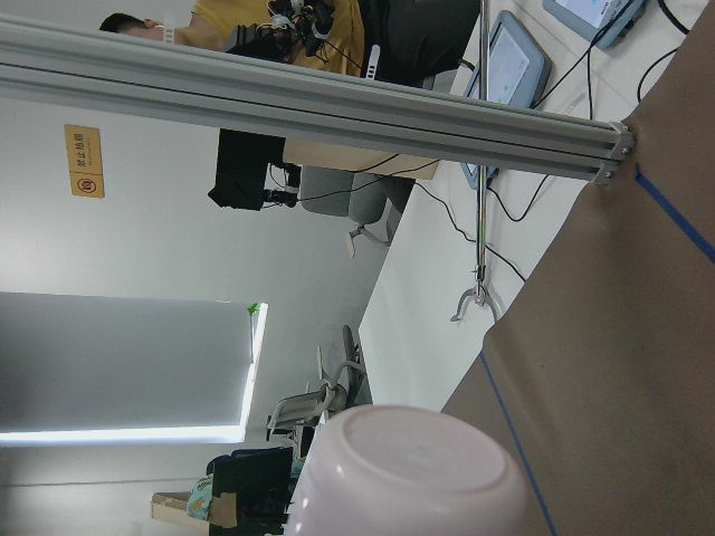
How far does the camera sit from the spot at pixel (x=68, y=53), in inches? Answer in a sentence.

It's roughly 17 in from the lens.

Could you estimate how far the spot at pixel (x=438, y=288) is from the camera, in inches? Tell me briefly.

Maybe 50 in.

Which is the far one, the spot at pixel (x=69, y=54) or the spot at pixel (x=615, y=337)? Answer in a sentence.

That's the spot at pixel (x=615, y=337).

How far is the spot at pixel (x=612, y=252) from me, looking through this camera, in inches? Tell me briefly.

About 24 in from the camera.

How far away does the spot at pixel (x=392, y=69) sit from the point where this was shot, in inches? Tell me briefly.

Close to 61 in.

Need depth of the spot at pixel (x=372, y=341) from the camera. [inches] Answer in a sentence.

The camera is 68 in from the spot at pixel (x=372, y=341).

